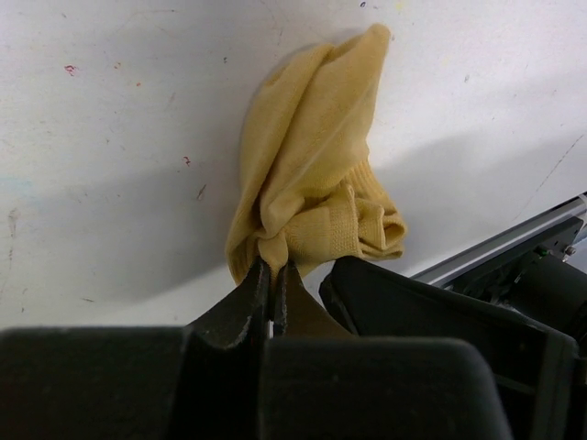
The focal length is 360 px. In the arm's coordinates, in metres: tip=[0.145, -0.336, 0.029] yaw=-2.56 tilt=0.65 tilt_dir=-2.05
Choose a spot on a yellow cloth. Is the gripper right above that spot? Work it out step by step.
Yellow cloth: at (315, 206)
Where the gripper would land: (255, 241)
Gap right in the image ≈ 0.018 m
Gap up in the image ≈ 0.022 m
Image right, in the arm's axes = (cos(yaw), sin(yaw)) = (cos(-2.56), sin(-2.56)) = (-0.836, -0.549)
Image up, in the arm's axes = (-sin(yaw), cos(yaw)) = (0.549, -0.836)
Move = gap right * image right + gap up * image up = 0.018 * (-0.836, -0.549) + 0.022 * (0.549, -0.836) = (-0.003, -0.028) m
Target = tip + move = (0.145, -0.336) + (-0.003, -0.028) = (0.142, -0.364) m
Distance to move = sqrt((-0.003)^2 + (-0.028)^2) = 0.028 m
Lined up (within 0.02 m)? 0.028 >= 0.02, so no
